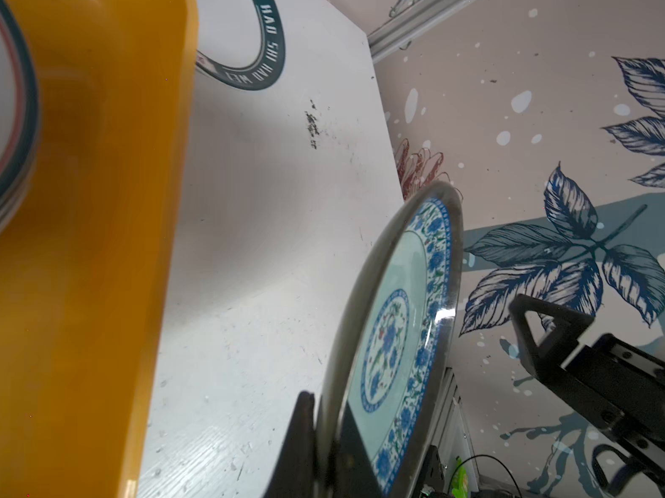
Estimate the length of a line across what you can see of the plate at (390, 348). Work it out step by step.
Actual span ≈ 9.2 cm
Opposite edges: (361, 476), (426, 187)
Apparent span = √((426 − 361)² + (476 − 187)²) = 296 px
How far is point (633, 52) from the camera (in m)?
0.428
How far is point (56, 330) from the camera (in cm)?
14.9
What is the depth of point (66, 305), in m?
0.152
